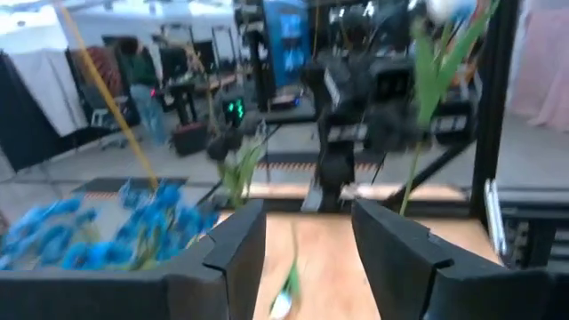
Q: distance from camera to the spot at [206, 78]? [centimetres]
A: 453.2 centimetres.
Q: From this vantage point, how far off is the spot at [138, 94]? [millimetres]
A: 4433 millimetres.
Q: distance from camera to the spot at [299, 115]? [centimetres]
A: 143.2 centimetres.
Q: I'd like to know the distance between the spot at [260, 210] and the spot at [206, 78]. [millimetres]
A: 4808 millimetres.
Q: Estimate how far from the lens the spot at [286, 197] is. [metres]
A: 0.955 metres.
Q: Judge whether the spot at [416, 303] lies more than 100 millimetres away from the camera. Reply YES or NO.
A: NO.
